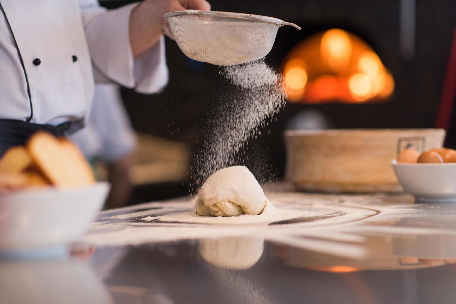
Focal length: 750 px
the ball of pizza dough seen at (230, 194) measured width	0.11m
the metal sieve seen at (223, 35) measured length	0.22m
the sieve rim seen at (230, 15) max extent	0.23m
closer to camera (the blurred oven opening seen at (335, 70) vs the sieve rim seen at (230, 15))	the sieve rim
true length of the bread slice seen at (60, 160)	0.09m
